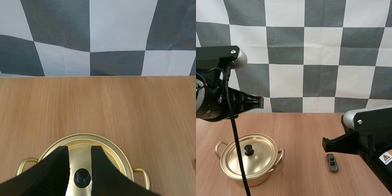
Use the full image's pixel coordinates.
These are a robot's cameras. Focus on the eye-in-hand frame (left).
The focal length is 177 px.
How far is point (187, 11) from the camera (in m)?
0.425
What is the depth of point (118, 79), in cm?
52.8
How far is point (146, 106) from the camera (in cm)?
47.7
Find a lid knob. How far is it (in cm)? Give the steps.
Position in the image: (81, 177)
Edges: (82, 168), (82, 188)
Span in the image = 188 - 168 = 20 px
Real span ≈ 3.1 cm
Distance = focal length · real span / span in the image = 177 · 3.1 / 20 = 27.4 cm
